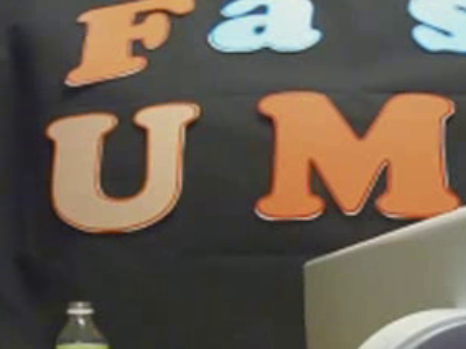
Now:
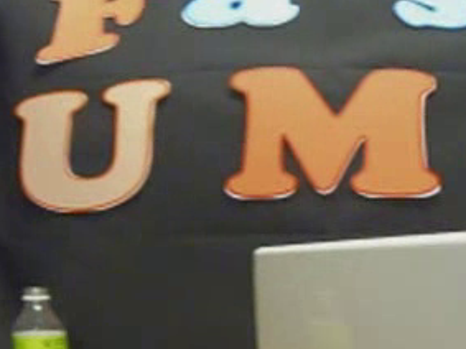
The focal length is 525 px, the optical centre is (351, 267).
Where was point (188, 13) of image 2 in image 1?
[214, 38]
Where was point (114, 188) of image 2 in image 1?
[146, 209]
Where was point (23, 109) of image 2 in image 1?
[53, 130]
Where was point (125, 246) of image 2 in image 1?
[156, 266]
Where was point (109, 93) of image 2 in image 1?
[139, 115]
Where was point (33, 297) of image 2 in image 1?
[77, 310]
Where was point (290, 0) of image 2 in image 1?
[312, 25]
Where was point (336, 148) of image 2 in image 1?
[361, 171]
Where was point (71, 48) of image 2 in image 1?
[100, 70]
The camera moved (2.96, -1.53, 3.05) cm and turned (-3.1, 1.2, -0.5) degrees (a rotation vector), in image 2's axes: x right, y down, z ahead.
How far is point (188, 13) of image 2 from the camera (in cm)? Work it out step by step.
Match in image 1: (214, 38)
Lens distortion: too large to triangulate
Depth ≈ 96.2 cm
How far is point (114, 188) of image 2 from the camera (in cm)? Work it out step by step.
Match in image 1: (146, 209)
Lens distortion: too large to triangulate
Depth ≈ 91.9 cm
